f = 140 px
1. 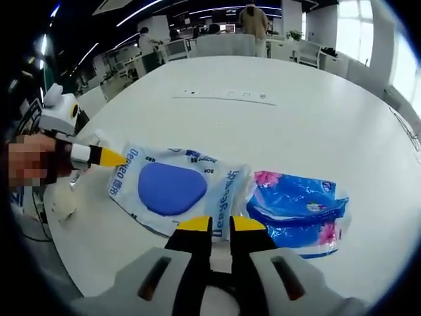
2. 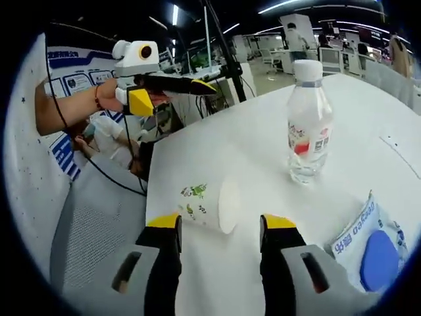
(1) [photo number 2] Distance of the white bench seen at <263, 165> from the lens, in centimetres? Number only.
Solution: 24.8
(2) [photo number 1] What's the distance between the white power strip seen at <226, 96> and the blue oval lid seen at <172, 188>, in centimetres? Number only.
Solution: 26.8
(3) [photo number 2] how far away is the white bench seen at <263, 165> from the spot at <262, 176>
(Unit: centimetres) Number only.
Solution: 2.8
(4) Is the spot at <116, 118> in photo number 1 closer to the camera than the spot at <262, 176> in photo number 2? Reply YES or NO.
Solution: NO
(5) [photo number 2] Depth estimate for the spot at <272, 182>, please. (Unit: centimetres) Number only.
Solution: 21.3
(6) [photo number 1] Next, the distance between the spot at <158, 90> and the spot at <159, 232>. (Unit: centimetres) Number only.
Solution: 48.1
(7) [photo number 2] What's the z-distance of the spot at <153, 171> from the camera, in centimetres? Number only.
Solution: 34.8
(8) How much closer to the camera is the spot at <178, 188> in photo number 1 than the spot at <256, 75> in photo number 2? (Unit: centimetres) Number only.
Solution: 374.7
